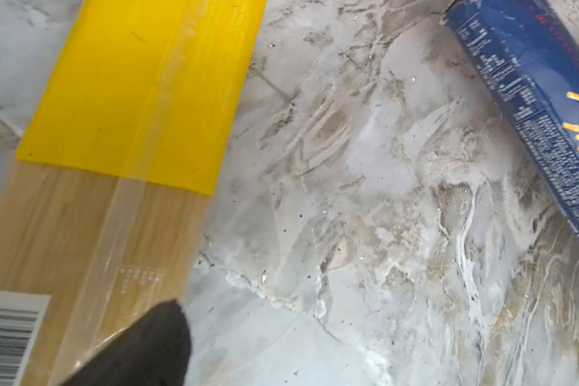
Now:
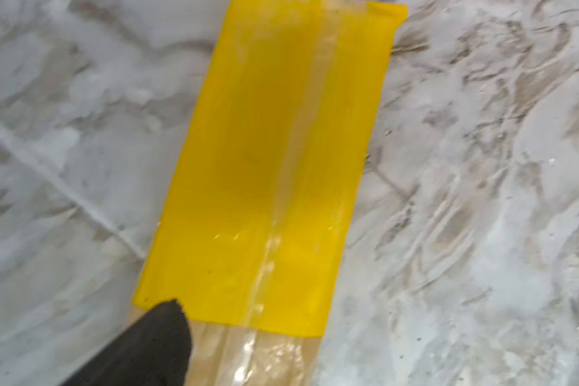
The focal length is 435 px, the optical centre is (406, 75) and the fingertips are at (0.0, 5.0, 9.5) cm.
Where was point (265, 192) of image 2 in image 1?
[155, 67]
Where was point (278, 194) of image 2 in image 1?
[168, 70]
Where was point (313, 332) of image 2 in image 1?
[202, 188]
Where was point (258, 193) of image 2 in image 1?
[148, 67]
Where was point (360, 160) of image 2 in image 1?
[246, 59]
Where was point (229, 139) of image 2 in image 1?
[120, 23]
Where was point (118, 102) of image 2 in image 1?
out of view
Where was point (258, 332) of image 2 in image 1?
[147, 184]
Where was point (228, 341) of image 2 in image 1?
[116, 191]
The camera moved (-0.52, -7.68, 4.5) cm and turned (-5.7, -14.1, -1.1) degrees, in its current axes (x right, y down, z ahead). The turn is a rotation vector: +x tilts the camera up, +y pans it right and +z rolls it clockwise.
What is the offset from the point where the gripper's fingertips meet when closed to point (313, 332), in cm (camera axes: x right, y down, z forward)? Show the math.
In image 1: (202, 188)
Lens distortion: small
Without the rotation = (202, 188) rotated by (5.7, 14.1, 1.1) degrees = (322, 133)
Shift in y = 133 - 332 = -199 px
Pixels from centre = 133 - 75 = 58 px
Depth = (focal length * move down - pixels from centre * move ahead) / shift = (435 * (-7.68) - 58 * 4.5) / (-199) = (-3340.8 - 261) / (-199) = -3601.8 / (-199) = 18.1 cm
Right of the camera ≈ -3.9 cm
Down from the camera ≈ 10.0 cm
Offset = (right, down, depth) - fingertips = (-3.9, 10.0, 18.1) - (0.0, 5.0, 9.5) = (-3.9, 5.0, 8.6) cm
Between the fingers? no
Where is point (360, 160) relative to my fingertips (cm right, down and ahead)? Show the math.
In image 1: (246, 59)
Lens distortion: small
Without the rotation = (246, 59) rotated by (5.7, 14.1, 1.1) degrees = (360, 15)
Shift in y = 15 - 160 = -145 px
Pixels from centre = 15 - 75 = -60 px
Depth = (focal length * move down - pixels from centre * move ahead) / shift = (435 * (-7.68) - (-60) * 4.5) / (-145) = (-3340.8 - (-270)) / (-145) = -3070.8 / (-145) = 21.2 cm
Right of the camera ≈ -2.3 cm
Down from the camera ≈ 3.9 cm
Offset = (right, down, depth) - fingertips = (-2.3, 3.9, 21.2) - (0.0, 5.0, 9.5) = (-2.3, -1.1, 11.7) cm
Between the fingers? no
